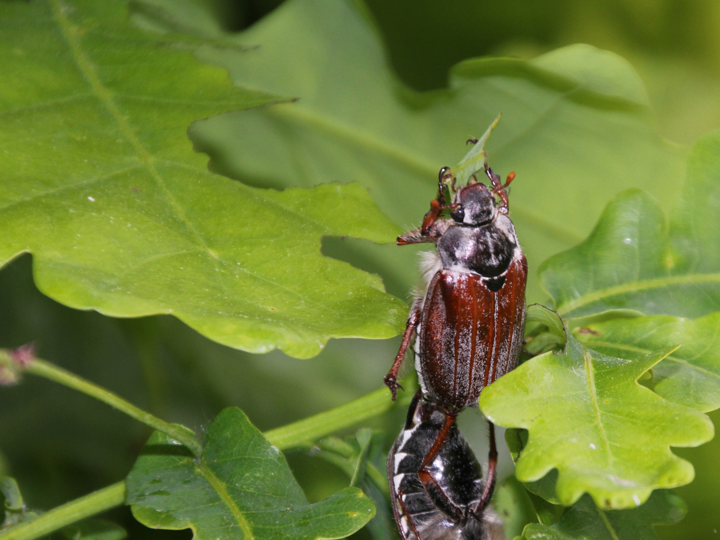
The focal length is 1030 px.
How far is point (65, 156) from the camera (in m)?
0.11
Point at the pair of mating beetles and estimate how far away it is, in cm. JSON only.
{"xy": [453, 383], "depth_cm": 11.8}
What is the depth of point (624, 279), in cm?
12.4
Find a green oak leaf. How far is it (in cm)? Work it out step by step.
Location: (596, 425)
Edges: (487, 387), (692, 466)
Apparent span = sqrt((692 - 487)^2 + (466 - 387)^2) = 220 px
Real span: about 2.1 cm
Depth = focal length * real span / apparent span = 1030 * 2.1 / 220 = 9.8 cm
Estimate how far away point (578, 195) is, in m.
0.15
